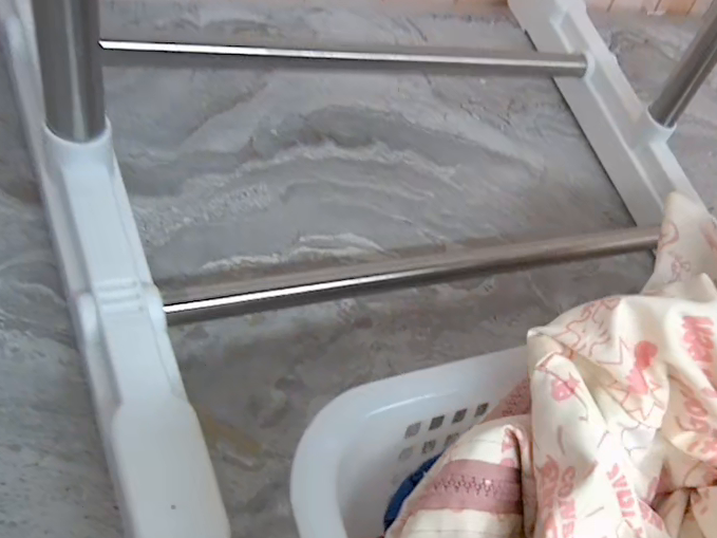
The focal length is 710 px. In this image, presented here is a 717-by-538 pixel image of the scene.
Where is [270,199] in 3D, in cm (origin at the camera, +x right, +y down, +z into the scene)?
(-4.4, -3.4, 43.4)

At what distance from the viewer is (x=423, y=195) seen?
0.460 meters

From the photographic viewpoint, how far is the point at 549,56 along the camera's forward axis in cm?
54.3

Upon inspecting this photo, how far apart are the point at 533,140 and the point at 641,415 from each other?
0.320m

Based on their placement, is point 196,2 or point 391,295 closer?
point 391,295

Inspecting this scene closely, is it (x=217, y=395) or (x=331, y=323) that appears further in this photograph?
(x=331, y=323)

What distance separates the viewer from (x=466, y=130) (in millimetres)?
503

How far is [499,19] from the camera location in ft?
1.997

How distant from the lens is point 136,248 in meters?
0.354

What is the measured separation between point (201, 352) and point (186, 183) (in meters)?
0.100

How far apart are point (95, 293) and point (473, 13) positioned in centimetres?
39.6

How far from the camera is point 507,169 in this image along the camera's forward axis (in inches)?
19.38

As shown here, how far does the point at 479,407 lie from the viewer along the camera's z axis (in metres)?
0.274

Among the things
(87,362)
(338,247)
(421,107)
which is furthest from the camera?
(421,107)

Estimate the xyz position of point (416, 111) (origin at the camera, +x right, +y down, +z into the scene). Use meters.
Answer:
(0.044, -0.098, 0.503)

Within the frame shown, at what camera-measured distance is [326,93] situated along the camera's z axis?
49.4 cm

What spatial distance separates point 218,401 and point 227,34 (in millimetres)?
241

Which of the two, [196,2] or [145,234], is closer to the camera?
[145,234]

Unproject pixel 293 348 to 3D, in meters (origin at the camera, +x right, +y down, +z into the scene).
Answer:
(-0.030, 0.039, 0.381)

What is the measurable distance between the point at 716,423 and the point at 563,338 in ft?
0.200

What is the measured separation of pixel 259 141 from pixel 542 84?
22.8cm

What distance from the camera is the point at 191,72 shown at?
0.475 meters

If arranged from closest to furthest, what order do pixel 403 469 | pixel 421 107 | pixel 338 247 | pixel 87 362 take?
1. pixel 403 469
2. pixel 87 362
3. pixel 338 247
4. pixel 421 107
